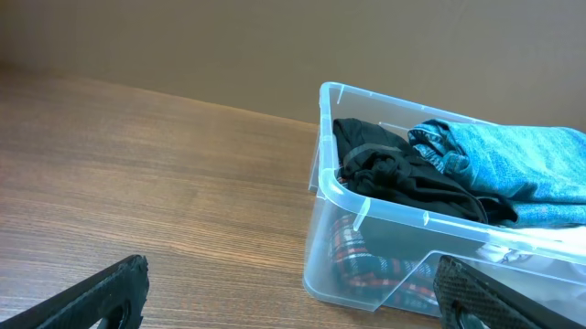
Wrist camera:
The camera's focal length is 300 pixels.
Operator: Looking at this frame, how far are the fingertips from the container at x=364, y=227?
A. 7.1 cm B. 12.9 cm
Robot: B. 12.9 cm
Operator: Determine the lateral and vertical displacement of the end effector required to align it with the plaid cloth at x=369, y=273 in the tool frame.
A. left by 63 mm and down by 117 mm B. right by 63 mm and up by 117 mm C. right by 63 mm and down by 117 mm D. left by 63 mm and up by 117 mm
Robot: C. right by 63 mm and down by 117 mm
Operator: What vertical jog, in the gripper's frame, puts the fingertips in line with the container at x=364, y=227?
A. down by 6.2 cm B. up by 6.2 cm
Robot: A. down by 6.2 cm
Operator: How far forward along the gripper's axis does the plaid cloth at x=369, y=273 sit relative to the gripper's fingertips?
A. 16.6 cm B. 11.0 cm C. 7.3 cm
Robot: B. 11.0 cm
